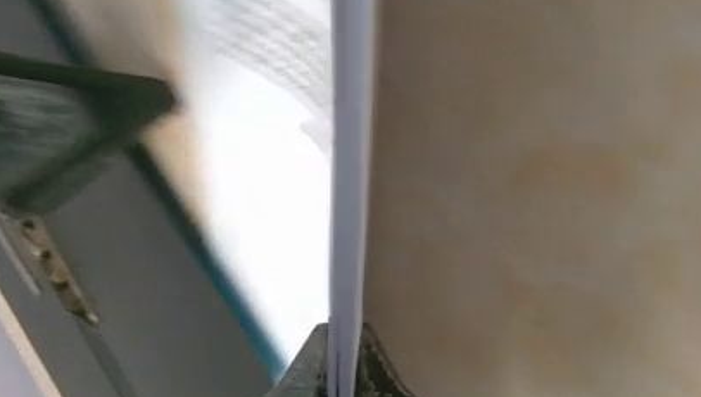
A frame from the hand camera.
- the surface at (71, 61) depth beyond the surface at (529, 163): 182 mm
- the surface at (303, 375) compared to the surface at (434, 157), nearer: the surface at (303, 375)
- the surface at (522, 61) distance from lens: 149 mm
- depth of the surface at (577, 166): 148 mm
